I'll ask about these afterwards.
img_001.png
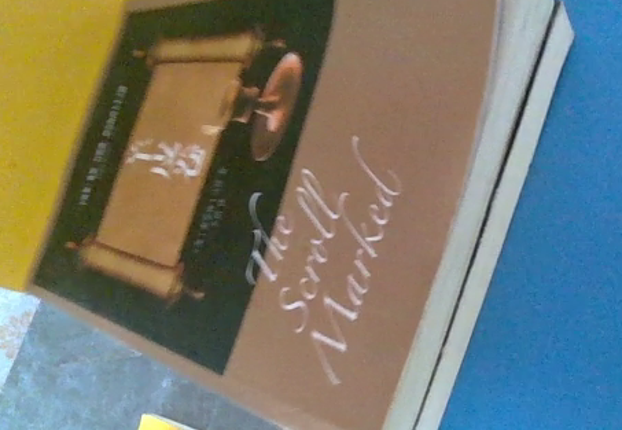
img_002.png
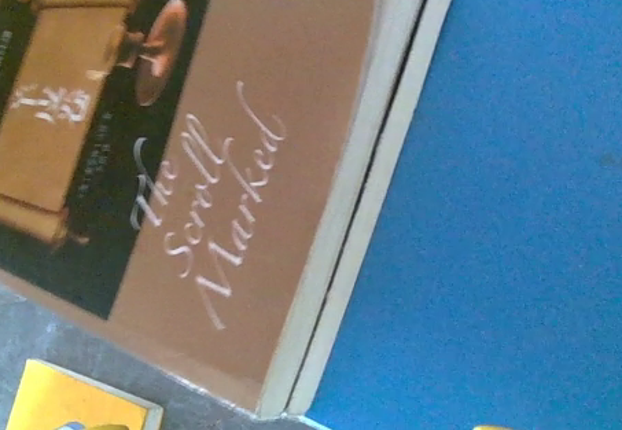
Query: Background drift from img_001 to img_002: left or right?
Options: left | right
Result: left
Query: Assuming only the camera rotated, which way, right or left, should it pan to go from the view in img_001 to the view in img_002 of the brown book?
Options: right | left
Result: right
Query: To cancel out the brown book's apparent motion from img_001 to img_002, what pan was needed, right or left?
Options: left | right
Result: left
